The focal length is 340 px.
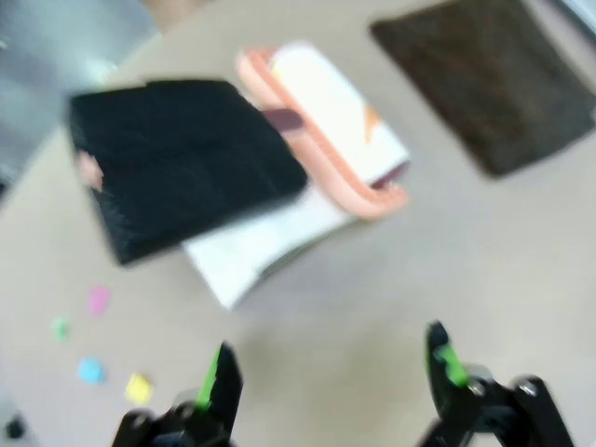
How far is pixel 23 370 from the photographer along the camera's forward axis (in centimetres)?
25.6

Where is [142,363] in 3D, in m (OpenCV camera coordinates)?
(-0.126, 0.110, 0.240)

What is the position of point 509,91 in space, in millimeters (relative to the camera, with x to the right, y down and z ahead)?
(169, -109, 217)

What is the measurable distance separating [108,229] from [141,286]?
0.168 metres

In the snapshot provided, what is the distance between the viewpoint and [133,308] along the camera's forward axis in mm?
246

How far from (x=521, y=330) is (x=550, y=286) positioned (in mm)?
42

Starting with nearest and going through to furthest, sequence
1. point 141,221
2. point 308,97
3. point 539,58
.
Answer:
point 141,221, point 308,97, point 539,58

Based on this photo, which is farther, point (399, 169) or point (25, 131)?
point (25, 131)

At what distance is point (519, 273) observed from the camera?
0.212 metres

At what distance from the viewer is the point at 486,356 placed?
0.209 meters

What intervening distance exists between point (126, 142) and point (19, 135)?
164.4cm

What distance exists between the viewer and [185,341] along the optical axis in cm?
23.7

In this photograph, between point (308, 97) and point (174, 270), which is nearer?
point (308, 97)

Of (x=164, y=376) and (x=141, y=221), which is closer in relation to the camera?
(x=141, y=221)

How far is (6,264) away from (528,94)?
534mm

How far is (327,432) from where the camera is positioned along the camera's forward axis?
0.713 ft

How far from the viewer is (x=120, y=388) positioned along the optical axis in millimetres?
240

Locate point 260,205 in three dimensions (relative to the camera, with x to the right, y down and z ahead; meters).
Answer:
(-0.015, -0.009, 0.130)

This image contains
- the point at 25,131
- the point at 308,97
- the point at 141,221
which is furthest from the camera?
the point at 25,131

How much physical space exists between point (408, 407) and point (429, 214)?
14.1 centimetres

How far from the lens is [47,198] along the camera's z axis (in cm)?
27.2

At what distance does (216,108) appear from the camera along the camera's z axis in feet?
0.464

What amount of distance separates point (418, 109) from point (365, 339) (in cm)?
17.4
